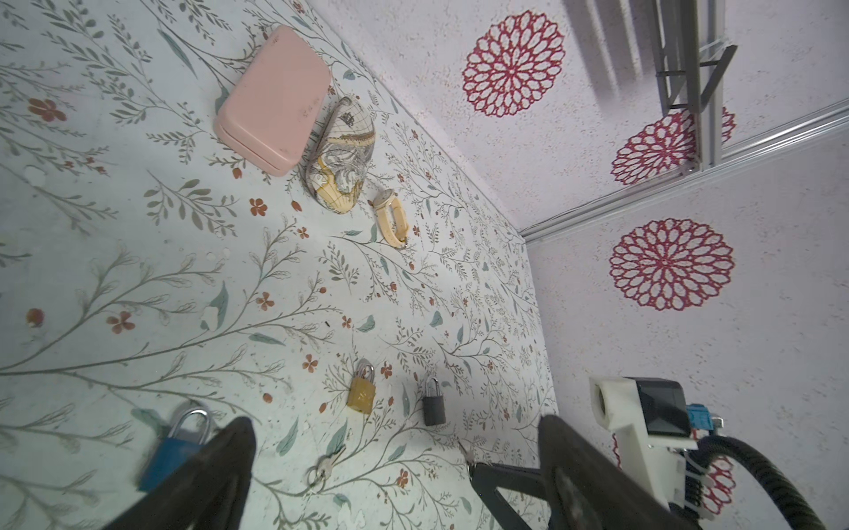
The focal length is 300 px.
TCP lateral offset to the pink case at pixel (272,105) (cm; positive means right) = -11.1
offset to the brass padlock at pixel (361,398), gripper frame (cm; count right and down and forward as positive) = -3.3, 13.9, 13.0
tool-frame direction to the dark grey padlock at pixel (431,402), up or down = down
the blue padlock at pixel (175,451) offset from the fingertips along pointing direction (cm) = 4.6
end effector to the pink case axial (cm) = 24.0
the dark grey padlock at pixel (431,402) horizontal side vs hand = right
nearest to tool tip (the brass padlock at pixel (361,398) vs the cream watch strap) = brass padlock
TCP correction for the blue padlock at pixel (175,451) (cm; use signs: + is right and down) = -12.6, 7.8
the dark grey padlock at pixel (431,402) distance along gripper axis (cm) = 17.6
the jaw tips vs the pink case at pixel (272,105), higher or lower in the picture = lower
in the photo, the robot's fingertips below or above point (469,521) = above
